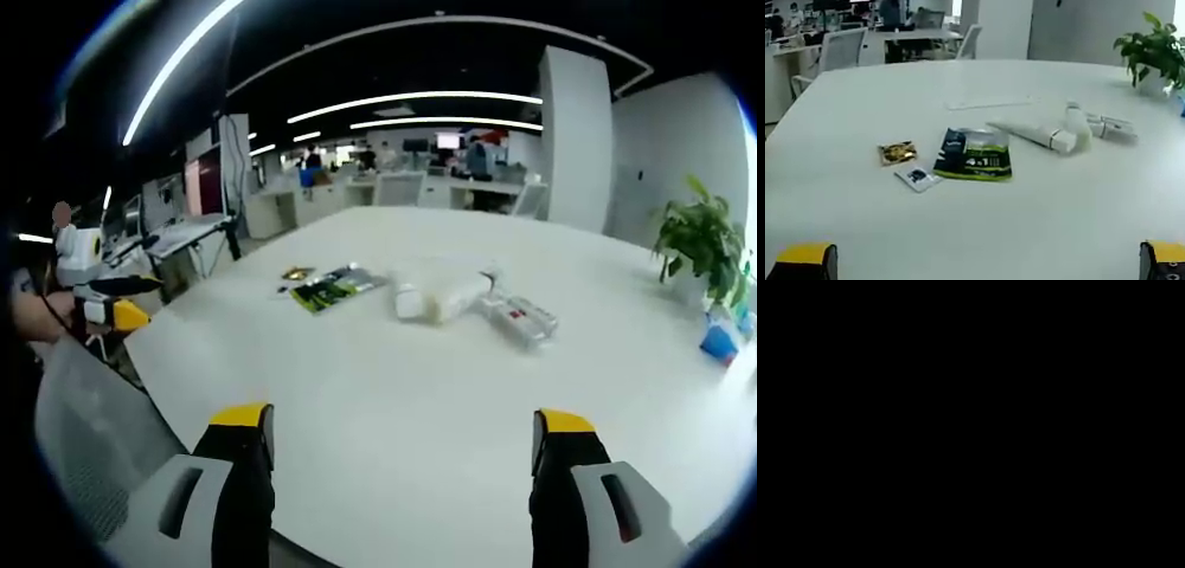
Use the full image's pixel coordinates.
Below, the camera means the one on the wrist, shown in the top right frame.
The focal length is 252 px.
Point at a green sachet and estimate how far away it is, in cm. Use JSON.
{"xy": [974, 154], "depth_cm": 41.3}
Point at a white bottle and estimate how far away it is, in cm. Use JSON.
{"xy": [1077, 125], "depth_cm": 47.2}
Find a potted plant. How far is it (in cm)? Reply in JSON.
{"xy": [1157, 56], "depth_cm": 82.1}
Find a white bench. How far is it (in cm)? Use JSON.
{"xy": [997, 240], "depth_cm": 26.2}
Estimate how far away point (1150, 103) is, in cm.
81.7
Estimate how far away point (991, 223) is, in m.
0.28
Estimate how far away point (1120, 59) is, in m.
2.58
